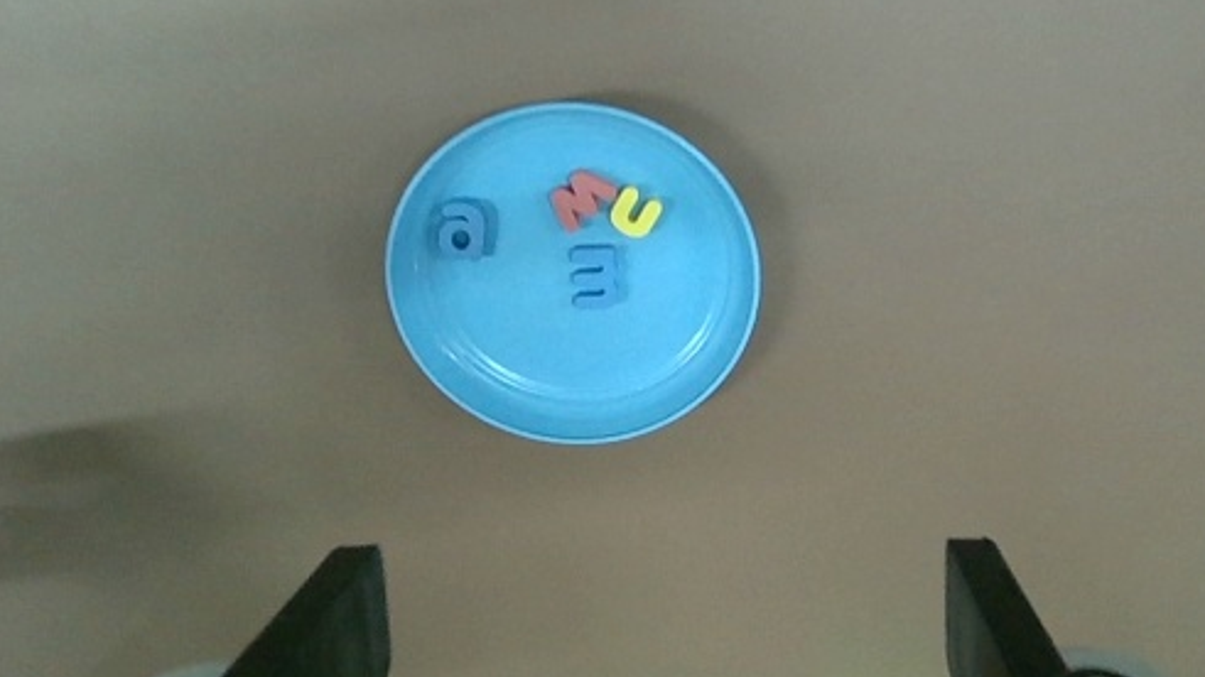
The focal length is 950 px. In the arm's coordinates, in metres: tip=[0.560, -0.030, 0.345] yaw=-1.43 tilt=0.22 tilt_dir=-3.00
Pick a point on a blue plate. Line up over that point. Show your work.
Blue plate: at (570, 248)
Going straight down, the gripper lands at: (702, 99)
Error right in the image ≈ -0.073 m
Error up in the image ≈ -0.081 m
Image right, in the arm's axes = (cos(yaw), sin(yaw)) = (cos(-1.43), sin(-1.43)) = (0.140, -0.990)
Image up, in the arm's axes = (-sin(yaw), cos(yaw)) = (0.990, 0.140)
Move = error right · image right + error up · image up = -0.073 · (0.140, -0.990) + (-0.081) · (0.990, 0.140) = (-0.090, 0.061) m
Goal = tip + move = (0.560, -0.030) + (-0.090, 0.061) = (0.470, 0.031) m
Distance to move = √((-0.090)² + 0.061²) = 0.109 m
Lined up before the move (within 0.02 m)? 0.109 ≥ 0.02, so no
